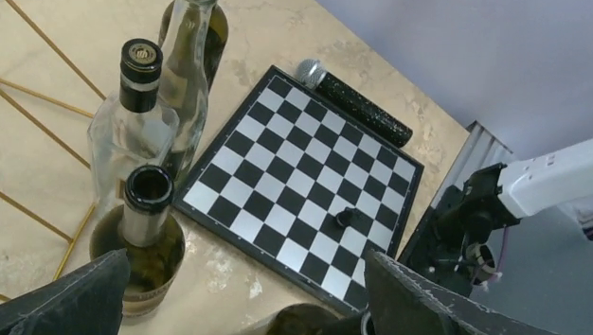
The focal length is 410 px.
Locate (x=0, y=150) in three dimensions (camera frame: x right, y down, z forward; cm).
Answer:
(-36.6, -2.1, 47.6)

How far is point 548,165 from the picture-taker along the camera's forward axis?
0.52 meters

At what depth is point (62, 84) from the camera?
0.55m

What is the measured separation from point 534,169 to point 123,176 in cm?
48.7

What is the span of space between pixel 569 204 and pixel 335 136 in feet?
1.73

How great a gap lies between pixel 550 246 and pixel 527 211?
294mm

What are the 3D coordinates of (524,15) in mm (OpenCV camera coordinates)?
(374, -249, 709)

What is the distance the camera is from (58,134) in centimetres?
51.6

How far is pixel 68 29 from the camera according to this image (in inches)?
23.68

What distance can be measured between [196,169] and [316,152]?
0.640ft

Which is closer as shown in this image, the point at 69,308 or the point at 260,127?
the point at 69,308

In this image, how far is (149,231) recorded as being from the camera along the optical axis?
0.25 meters

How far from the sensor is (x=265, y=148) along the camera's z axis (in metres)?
0.61

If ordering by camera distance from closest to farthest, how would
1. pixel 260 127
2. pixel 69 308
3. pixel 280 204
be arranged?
1. pixel 69 308
2. pixel 280 204
3. pixel 260 127

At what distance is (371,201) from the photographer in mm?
640

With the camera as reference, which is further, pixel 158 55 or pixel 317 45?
pixel 317 45

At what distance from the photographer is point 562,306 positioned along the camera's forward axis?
2.310 feet

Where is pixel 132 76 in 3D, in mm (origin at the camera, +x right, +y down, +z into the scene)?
(-117, -65, 286)

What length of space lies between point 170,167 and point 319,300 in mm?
257

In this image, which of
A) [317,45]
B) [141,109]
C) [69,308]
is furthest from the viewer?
[317,45]

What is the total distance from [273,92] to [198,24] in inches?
13.38

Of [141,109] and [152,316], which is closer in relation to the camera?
[141,109]

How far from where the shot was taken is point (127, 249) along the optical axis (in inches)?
10.68
